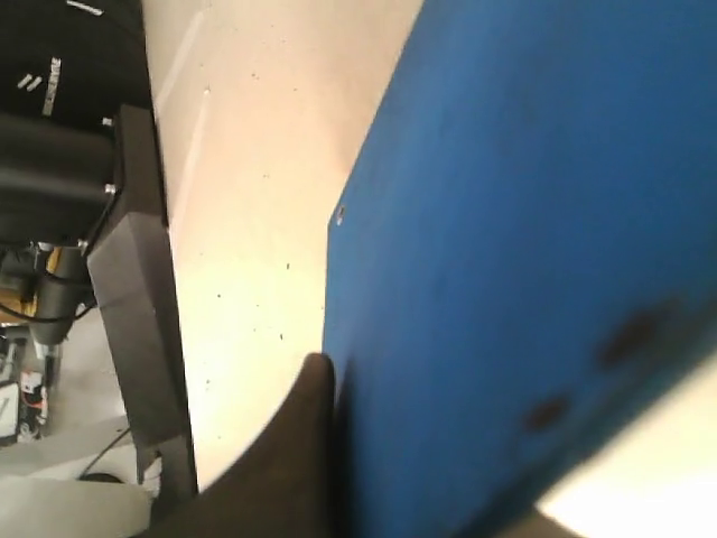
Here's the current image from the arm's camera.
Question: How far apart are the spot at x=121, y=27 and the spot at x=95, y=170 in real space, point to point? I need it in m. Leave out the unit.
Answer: 0.169

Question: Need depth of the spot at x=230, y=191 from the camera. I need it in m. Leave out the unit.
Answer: 0.341

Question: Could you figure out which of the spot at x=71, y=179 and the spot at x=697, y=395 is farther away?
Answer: spot at x=71, y=179

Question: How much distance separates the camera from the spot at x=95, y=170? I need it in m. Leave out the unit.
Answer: 0.420

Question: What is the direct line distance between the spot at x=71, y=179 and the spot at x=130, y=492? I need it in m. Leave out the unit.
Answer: 0.294

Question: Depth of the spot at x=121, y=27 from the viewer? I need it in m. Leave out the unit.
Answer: 0.508

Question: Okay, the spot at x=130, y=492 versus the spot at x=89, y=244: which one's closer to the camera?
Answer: spot at x=89, y=244

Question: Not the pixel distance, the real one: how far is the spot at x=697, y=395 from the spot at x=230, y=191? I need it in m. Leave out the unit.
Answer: 0.272

